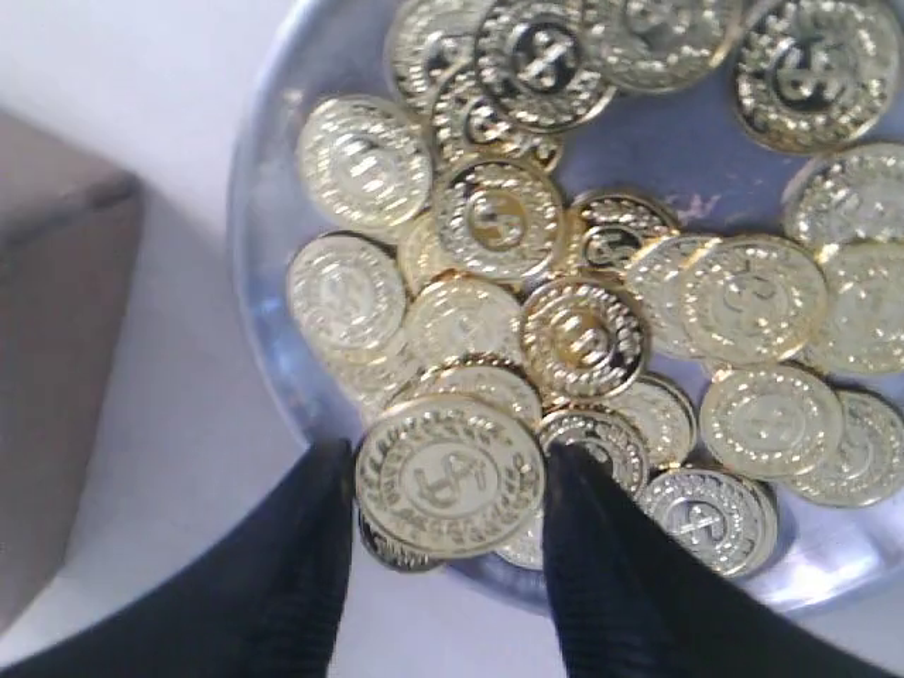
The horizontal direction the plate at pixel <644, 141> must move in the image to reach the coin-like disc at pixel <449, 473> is left.
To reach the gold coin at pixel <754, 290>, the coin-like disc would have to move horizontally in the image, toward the right.
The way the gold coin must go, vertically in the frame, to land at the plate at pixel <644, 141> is up.
